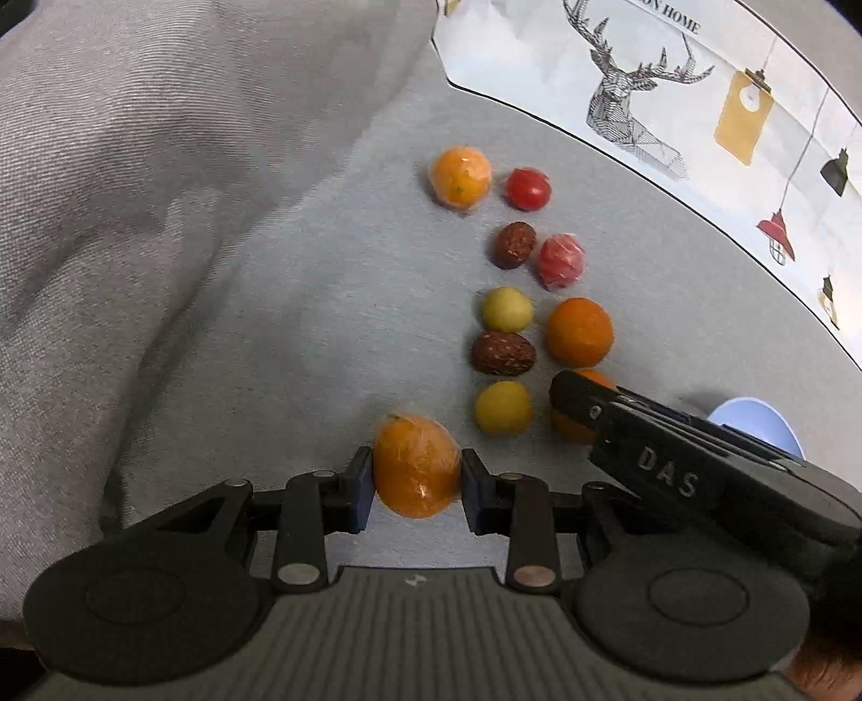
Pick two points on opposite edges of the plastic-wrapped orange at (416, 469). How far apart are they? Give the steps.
True size ≈ 3.7 cm
Opposite edges: (416, 416), (416, 518)
Size in pixels = 518 - 416 = 102 px
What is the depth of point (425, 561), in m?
0.162
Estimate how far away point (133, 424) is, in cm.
14.8
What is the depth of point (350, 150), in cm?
23.6
